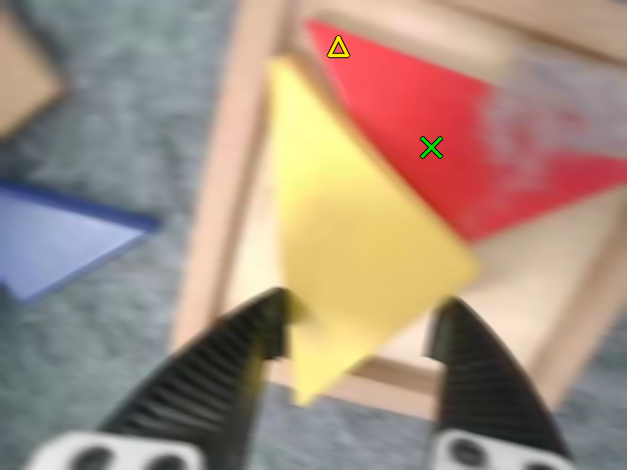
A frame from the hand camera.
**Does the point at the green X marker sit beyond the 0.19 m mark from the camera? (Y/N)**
N

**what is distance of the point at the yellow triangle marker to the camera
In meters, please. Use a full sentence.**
Along the camera's viewing axis, the point at the yellow triangle marker is 0.102 m out.

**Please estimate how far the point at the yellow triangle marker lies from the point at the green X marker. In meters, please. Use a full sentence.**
The straight-line distance between the point at the yellow triangle marker and the point at the green X marker is 0.033 m.

